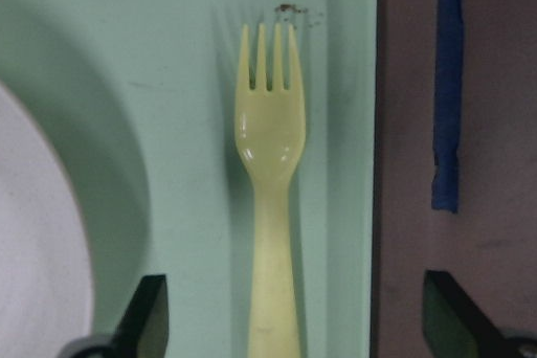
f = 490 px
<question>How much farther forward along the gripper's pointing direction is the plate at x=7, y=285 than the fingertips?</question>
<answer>2.6 centimeters</answer>
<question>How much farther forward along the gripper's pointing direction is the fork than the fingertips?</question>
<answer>2.2 centimeters</answer>
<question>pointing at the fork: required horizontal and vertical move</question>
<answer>left: 0.7 centimeters / up: 5.3 centimeters</answer>
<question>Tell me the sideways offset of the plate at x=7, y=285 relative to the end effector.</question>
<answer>left: 11.0 centimeters</answer>
